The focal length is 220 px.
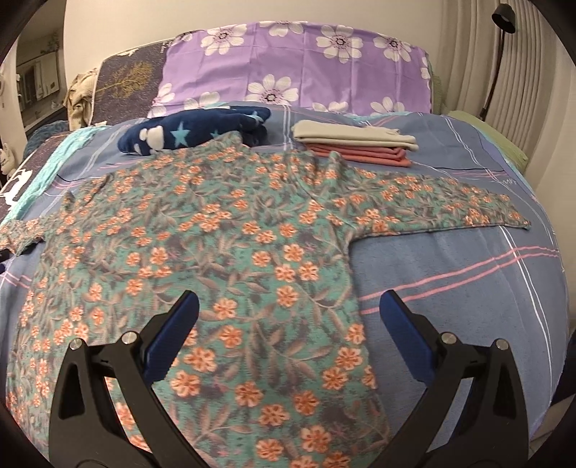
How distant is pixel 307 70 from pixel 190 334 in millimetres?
1094

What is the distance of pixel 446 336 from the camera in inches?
2.40

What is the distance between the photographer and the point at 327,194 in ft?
0.871

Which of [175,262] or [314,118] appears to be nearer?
[175,262]

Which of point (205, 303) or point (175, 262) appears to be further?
point (175, 262)

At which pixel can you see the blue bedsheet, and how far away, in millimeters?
(450, 274), 186 millimeters

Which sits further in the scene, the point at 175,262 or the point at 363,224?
the point at 363,224

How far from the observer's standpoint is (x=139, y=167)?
33.3cm

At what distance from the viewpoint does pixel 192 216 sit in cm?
24.5

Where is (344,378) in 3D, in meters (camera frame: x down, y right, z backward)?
(0.109, 0.040, -0.128)

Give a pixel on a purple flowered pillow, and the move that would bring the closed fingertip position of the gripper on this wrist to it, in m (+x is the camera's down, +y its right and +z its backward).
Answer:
(299, 68), offset (-0.781, 0.048, -0.713)

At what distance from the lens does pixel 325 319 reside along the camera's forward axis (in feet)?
0.532

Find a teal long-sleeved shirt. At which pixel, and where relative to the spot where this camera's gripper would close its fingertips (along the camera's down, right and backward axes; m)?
[230, 234], offset (-0.029, -0.061, -0.094)

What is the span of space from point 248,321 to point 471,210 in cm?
31.3

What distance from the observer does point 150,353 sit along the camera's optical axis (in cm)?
5.8

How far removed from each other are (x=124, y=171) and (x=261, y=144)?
0.317 m

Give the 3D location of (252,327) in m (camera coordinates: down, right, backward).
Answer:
(0.076, -0.028, -0.155)

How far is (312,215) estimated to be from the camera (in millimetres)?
242

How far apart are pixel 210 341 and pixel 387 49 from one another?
4.470 feet

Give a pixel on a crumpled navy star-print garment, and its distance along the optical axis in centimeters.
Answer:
(194, 133), 39.4 centimeters

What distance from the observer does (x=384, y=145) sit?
0.336 meters
